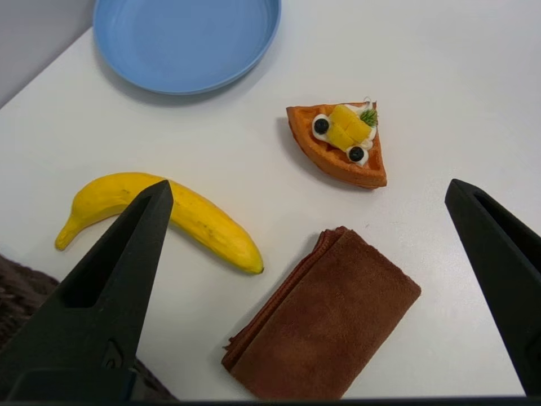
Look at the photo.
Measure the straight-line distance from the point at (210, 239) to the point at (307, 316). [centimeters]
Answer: About 10.2 cm apart.
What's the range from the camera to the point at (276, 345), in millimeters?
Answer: Roughly 281 mm.
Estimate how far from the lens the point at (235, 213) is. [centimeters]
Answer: Approximately 34.6 cm.
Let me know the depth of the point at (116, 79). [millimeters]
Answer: That's 403 mm.
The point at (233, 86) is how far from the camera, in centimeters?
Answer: Depth: 38.6 cm.
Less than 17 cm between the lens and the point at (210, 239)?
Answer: No
